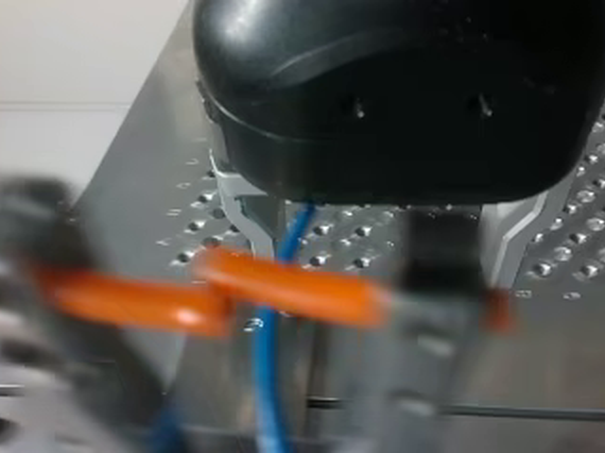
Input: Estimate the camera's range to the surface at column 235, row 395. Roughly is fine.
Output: 21 cm
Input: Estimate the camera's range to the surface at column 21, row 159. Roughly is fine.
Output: 150 cm
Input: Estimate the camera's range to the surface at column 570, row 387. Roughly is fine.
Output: 21 cm
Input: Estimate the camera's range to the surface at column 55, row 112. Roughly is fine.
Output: 164 cm
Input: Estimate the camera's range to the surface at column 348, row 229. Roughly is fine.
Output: 27 cm
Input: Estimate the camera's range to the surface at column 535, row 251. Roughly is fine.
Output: 26 cm
